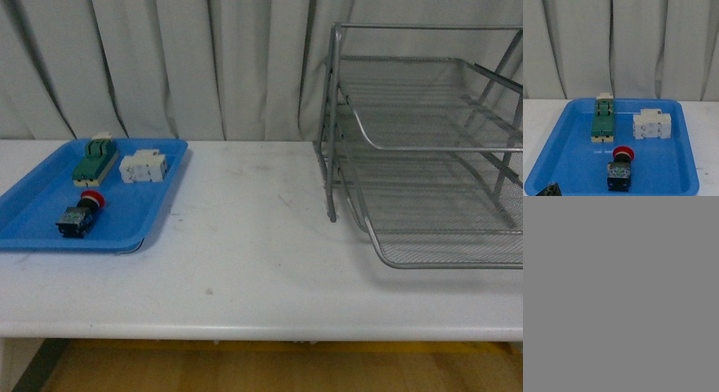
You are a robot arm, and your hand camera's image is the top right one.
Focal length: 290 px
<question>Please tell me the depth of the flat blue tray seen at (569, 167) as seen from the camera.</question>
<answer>514 millimeters.</answer>
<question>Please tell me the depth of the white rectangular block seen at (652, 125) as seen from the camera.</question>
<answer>581 millimeters.</answer>
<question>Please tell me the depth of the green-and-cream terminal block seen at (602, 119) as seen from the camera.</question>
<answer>606 millimeters.</answer>
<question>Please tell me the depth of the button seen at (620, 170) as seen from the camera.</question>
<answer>466 millimeters.</answer>
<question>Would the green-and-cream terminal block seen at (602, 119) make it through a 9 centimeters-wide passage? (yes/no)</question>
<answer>Yes.</answer>
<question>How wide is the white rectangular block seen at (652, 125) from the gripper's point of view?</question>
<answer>Roughly 77 millimeters.</answer>
